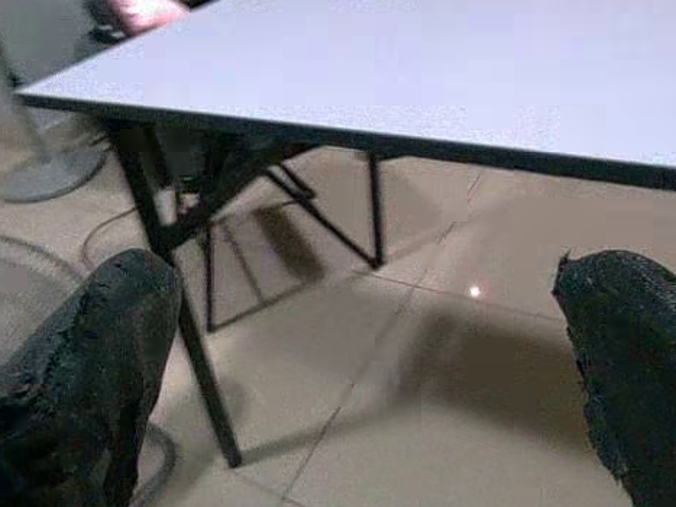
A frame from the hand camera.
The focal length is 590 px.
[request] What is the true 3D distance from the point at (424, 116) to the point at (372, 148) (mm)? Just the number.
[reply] 44
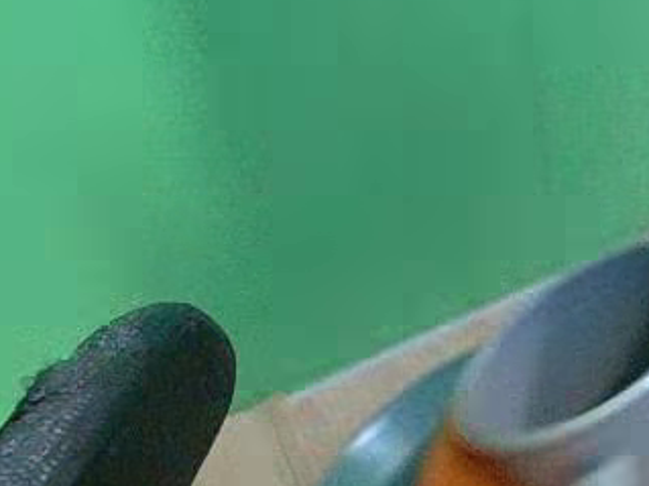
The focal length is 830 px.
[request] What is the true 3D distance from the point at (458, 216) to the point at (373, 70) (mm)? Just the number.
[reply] 85
